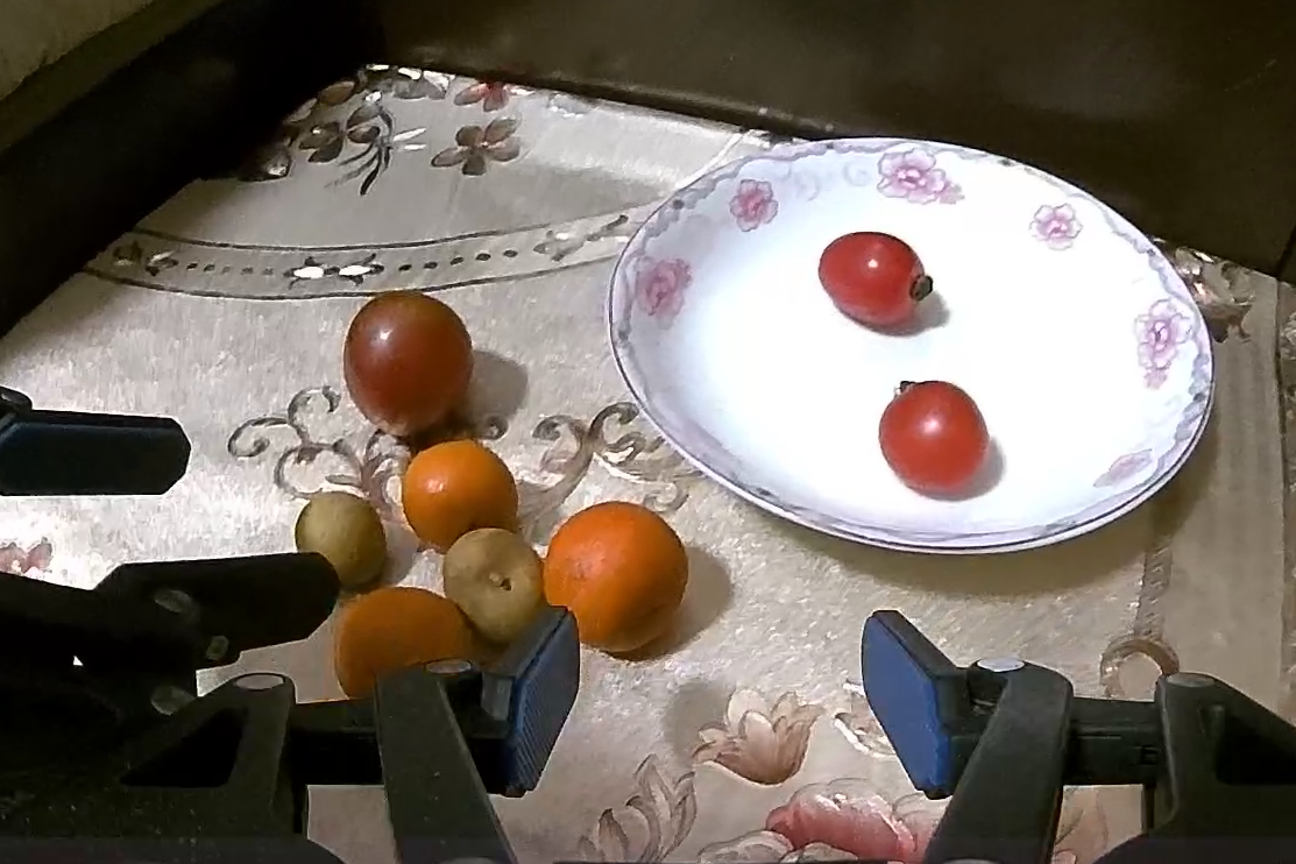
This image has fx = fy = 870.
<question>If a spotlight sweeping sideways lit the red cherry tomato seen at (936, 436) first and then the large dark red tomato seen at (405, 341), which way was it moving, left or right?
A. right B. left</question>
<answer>B. left</answer>
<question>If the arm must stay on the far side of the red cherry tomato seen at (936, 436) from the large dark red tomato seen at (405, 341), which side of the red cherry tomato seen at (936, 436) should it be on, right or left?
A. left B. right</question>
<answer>B. right</answer>
